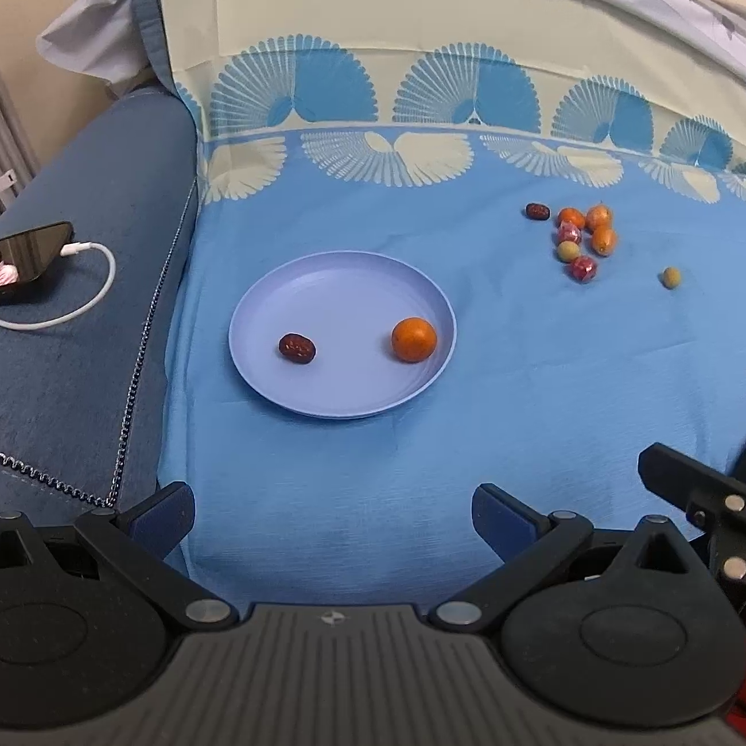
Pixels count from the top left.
Q1. Held up at the same distance, which would hide a larger area of the wall behind it, the lilac plate at pixel (347, 301) or the orange fruit at pixel (414, 338)?
A1. the lilac plate

Q2. Which way does the bright blue cloth at pixel (564, 376) travel if it's shoved inward, toward the photo's middle, left or right?
A2. left

Q3. Which would be the incorrect pick if the instruction was 'take the one on the left in this view', the dark red date at pixel (296, 348) or the orange fruit at pixel (414, 338)?
A3. the orange fruit

Q4. If the picture were reflected across its vertical centre line, is the dark red date at pixel (296, 348) then to the right or left of the orange fruit at pixel (414, 338)?
A4. right

Q5. Which of the lilac plate at pixel (347, 301) or the orange fruit at pixel (414, 338) would leave more free room in a box after being packed?
A5. the orange fruit

